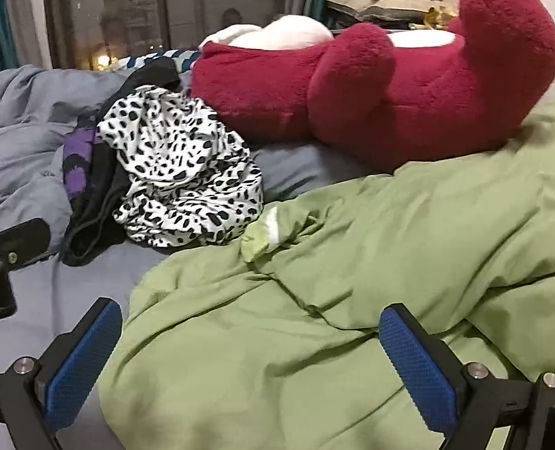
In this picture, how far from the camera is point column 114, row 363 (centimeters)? 23.3 cm
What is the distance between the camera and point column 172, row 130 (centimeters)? 41.7 cm
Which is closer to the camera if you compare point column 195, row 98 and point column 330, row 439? point column 330, row 439
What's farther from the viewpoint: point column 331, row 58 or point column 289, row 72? point column 289, row 72
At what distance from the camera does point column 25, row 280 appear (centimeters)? 36.8 cm
